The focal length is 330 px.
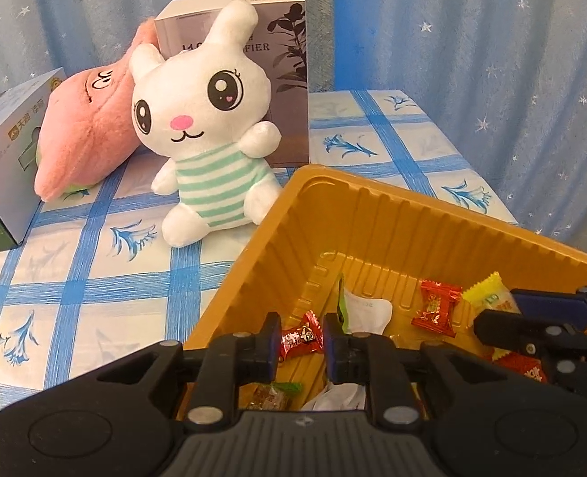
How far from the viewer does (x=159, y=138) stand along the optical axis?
0.24m

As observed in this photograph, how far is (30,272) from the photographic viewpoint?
280 mm

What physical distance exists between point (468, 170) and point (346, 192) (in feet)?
0.67

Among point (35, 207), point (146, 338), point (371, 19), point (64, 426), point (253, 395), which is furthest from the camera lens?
point (371, 19)

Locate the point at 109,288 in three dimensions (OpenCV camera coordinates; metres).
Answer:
(-0.166, 0.045, 0.267)

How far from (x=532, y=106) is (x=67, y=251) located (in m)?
0.69

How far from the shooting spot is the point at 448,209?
218 mm

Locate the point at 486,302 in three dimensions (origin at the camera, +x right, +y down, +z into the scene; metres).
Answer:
(0.100, 0.033, 0.151)

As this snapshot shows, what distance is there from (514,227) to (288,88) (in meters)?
0.23

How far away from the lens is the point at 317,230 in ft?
0.86

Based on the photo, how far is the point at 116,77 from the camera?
0.949 feet

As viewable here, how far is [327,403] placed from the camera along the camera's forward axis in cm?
17.6

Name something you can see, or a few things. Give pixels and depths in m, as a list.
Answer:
- yellow candy [489, 295]: 0.153 m
- blue starry curtain [513, 67]: 0.411 m
- pink plush toy [84, 134]: 0.290 m
- white rabbit toy [205, 134]: 0.234 m
- orange tray [401, 228]: 0.239 m
- red candy [301, 340]: 0.212 m

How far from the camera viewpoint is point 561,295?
0.420ft

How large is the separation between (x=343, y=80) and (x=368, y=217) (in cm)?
35.1

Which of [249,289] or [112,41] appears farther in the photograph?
[112,41]

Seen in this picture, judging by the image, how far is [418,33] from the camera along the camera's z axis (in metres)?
0.43

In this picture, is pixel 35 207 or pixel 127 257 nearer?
pixel 127 257
